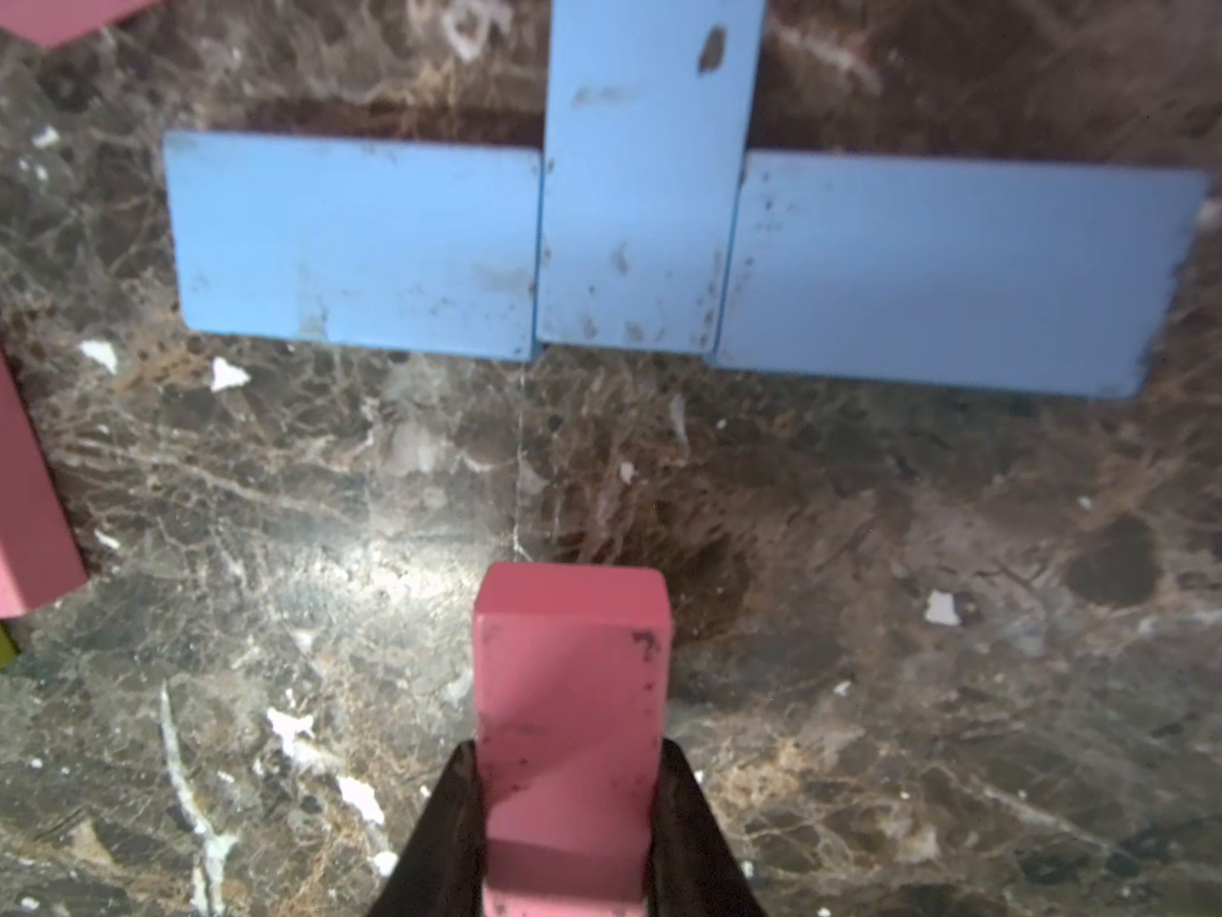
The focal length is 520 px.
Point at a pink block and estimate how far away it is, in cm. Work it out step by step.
Location: (573, 628)
Opposite edges: (477, 740), (661, 740)
Size in pixels = 661 - 477 = 184 px
Real size ≈ 2.7 cm
Distance = focal length × real size / size in pixels = 520 × 2.7 / 184 = 7.6 cm
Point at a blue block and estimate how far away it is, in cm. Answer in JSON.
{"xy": [986, 275], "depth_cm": 7.3}
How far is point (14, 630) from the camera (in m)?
0.127
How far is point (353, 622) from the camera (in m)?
0.115
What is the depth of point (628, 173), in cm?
7.5
